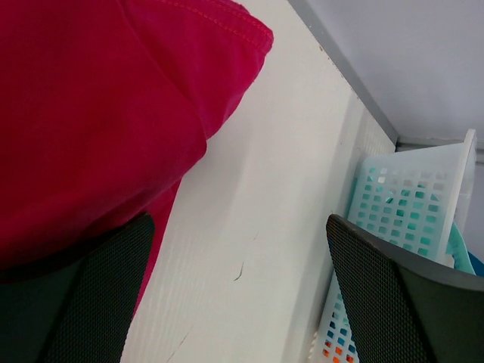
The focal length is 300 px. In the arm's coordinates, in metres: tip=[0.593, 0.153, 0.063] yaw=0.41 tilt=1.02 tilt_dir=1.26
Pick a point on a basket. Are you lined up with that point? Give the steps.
Basket: pixel (411, 194)
Going straight down, the gripper lands at: (189, 203)
Offset right in the picture ~ 0.216 m
Offset up in the picture ~ -0.018 m, ignoring height (the point only appears above the landing spot because of the viewpoint)
Picture right, in the arm's axes = (cos(yaw), sin(yaw)) = (cos(0.41), sin(0.41)) = (0.917, 0.399)
Picture up, in the arm's axes = (-sin(yaw), cos(yaw)) = (-0.399, 0.917)
Move = offset right * picture right + offset up * picture up = 0.216 * (0.917, 0.399) + (-0.018) * (-0.399, 0.917) = (0.205, 0.070) m
Target = tip + move = (0.593, 0.153) + (0.205, 0.070) = (0.798, 0.223) m
Distance to move = sqrt(0.205**2 + 0.070**2) = 0.217 m
Lined up (within 0.02 m)? 0.217 >= 0.02, so no
